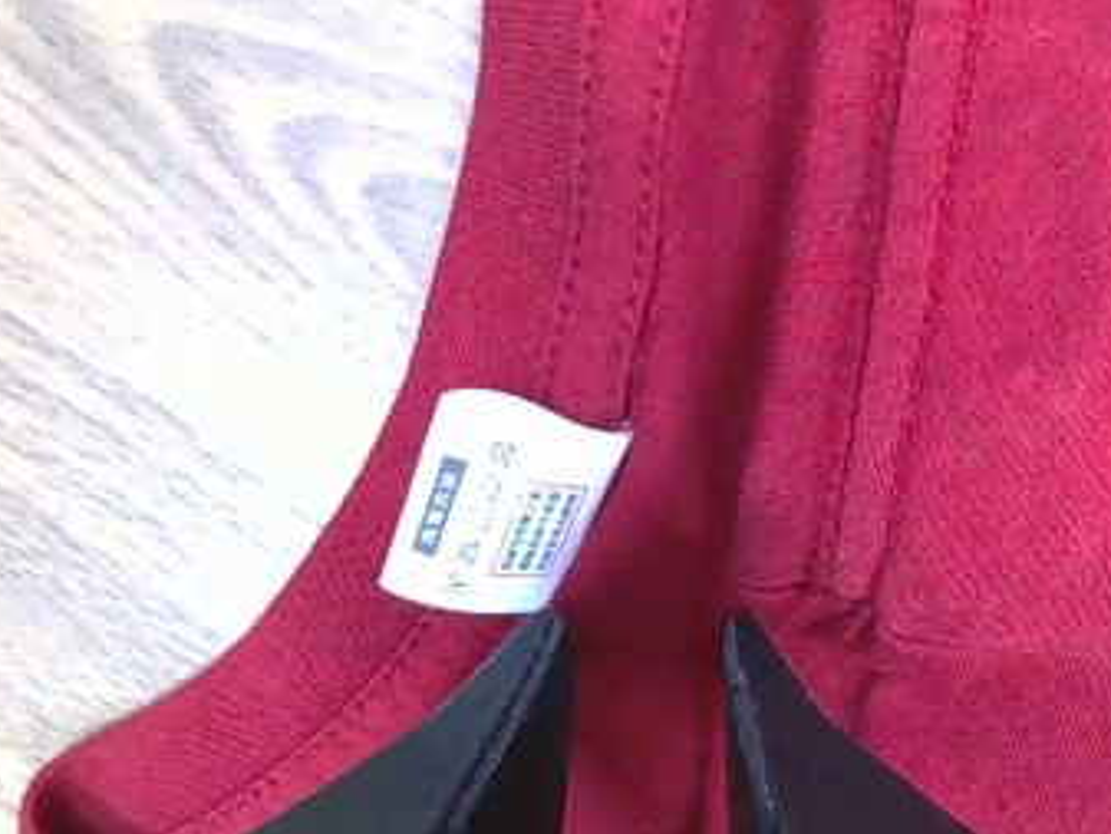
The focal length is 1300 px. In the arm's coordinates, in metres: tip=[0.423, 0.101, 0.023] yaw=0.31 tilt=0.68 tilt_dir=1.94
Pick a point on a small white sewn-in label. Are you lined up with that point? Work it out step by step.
Small white sewn-in label: at (506, 519)
Spot straight below the gripper: (640, 640)
Offset right in the picture ≈ -0.015 m
Offset up in the picture ≈ 0.015 m
Picture right, in the arm's axes = (cos(yaw), sin(yaw)) = (cos(0.31), sin(0.31)) = (0.952, 0.305)
Picture up, in the arm's axes = (-sin(yaw), cos(yaw)) = (-0.305, 0.952)
Move = offset right × picture right + offset up × picture up = -0.015 × (0.952, 0.305) + 0.015 × (-0.305, 0.952) = (-0.019, 0.010) m
Target = tip + move = (0.423, 0.101) + (-0.019, 0.010) = (0.404, 0.111) m
Length of the move = √((-0.019)² + 0.010²) = 0.021 m
Lined up (within 0.02 m)? 0.021 ≥ 0.02, so no
